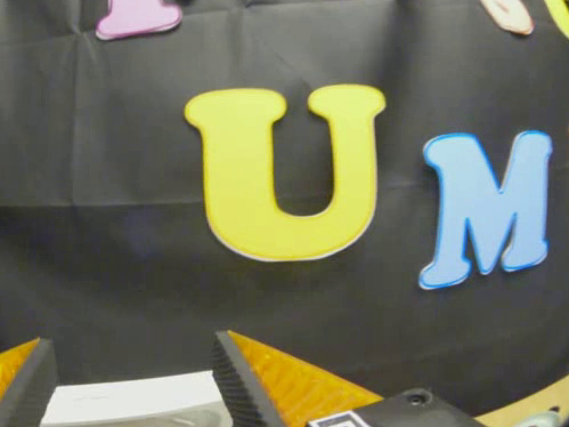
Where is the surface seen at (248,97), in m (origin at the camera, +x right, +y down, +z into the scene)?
(-0.056, -0.233, 0.625)

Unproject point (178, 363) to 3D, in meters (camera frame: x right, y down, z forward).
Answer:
(-0.183, 0.349, 0.664)

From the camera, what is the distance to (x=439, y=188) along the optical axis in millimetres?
674

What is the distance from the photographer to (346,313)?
685 millimetres

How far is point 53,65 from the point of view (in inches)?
23.30

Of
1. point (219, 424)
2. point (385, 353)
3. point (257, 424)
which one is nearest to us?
point (257, 424)

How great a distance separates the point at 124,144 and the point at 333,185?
39.6 cm

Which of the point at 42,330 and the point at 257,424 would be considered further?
the point at 42,330

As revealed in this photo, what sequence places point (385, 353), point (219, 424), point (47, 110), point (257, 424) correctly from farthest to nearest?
point (385, 353), point (47, 110), point (219, 424), point (257, 424)

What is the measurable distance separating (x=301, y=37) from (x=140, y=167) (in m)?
0.43

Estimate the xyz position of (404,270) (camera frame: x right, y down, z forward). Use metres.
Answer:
(0.244, 0.124, 0.686)

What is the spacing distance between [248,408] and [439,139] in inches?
26.28

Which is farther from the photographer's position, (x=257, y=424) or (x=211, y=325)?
(x=211, y=325)

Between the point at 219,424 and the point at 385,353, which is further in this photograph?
the point at 385,353

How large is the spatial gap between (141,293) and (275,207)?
12.13 inches

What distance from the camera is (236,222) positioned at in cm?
64.0

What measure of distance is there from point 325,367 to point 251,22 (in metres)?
0.79

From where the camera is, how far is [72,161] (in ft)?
1.97

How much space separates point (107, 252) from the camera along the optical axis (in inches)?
24.49

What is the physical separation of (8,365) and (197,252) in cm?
54.9

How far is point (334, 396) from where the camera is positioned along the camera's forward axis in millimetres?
107

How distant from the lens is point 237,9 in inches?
24.98

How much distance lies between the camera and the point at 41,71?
58.8cm
